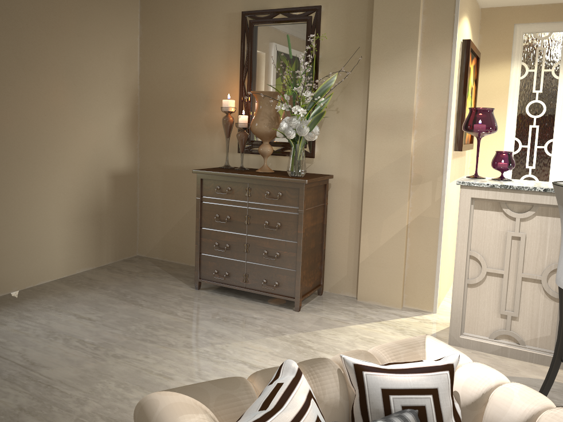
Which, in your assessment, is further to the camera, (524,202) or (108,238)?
(108,238)

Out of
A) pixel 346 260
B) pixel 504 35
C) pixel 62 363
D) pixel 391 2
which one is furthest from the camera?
pixel 504 35

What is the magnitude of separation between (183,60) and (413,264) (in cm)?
223

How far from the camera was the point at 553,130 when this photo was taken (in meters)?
3.71

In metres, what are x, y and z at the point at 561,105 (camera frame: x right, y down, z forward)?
(2.04, -0.77, 3.66)

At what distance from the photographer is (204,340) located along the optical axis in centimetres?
266

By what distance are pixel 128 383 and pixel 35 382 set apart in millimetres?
385

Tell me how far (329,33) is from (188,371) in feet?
7.27

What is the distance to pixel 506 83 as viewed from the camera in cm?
379

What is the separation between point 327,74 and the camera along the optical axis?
10.8ft

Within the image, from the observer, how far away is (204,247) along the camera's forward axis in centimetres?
338

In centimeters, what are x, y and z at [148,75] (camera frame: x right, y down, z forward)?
(-106, -107, 396)

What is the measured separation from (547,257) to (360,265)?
114 cm

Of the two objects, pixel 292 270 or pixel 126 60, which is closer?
pixel 292 270

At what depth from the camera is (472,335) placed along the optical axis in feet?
8.81

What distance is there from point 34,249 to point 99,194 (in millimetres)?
638

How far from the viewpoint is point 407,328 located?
293cm

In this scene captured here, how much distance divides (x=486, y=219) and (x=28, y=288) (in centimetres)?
283

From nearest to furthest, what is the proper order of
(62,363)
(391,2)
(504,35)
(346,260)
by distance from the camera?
(62,363) → (391,2) → (346,260) → (504,35)

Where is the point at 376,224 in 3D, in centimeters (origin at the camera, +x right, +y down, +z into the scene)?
(60, 8, 322)

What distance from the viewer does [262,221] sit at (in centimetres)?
315

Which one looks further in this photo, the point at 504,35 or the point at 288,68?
the point at 504,35

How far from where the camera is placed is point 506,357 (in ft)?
8.54
